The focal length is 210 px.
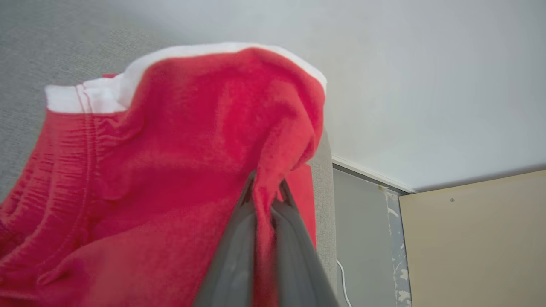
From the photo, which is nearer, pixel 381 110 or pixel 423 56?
pixel 423 56

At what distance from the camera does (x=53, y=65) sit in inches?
6.45

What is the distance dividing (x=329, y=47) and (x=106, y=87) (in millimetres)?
354

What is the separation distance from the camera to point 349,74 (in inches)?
15.91

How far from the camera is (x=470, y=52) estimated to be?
1.091 feet

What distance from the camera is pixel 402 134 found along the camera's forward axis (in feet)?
1.755

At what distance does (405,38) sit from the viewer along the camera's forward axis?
0.332 metres

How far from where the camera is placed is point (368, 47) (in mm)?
354

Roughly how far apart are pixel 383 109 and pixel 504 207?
1.811 ft

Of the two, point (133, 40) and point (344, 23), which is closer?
point (133, 40)

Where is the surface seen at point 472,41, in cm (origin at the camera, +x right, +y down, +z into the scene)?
(32.3, -20.7, 31.8)

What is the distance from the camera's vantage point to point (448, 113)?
0.453 metres

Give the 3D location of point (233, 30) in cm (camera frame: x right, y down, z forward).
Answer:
(-6.7, -23.5, 34.8)

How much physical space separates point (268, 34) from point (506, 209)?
857mm

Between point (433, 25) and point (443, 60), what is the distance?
0.075m

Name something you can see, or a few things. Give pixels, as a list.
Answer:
- beige floor (477, 243)
- thin white cable (343, 277)

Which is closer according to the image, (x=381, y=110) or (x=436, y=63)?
(x=436, y=63)

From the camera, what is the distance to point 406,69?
37.8 cm
